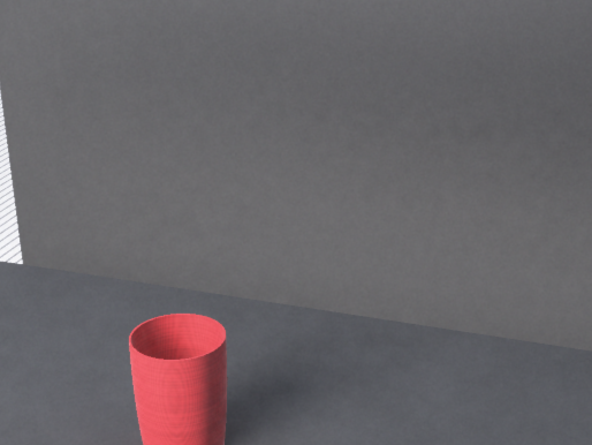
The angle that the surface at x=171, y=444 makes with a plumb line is 5 deg.
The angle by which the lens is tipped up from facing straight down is 67 deg.
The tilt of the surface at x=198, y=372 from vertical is 0 deg.
